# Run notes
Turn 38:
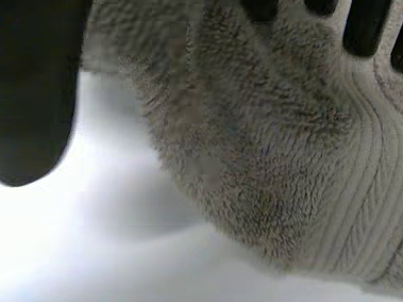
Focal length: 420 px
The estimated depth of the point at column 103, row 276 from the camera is 0.308 m.
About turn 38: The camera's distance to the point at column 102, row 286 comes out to 0.306 m.
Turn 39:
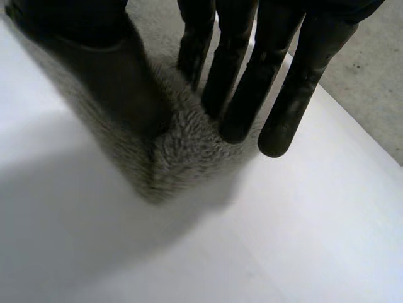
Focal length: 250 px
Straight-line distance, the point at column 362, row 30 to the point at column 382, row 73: 0.100 m.
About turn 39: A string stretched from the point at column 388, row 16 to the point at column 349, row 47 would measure 0.078 m.
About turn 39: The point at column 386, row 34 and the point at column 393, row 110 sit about 0.151 m from each other.
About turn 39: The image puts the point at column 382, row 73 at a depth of 0.512 m.
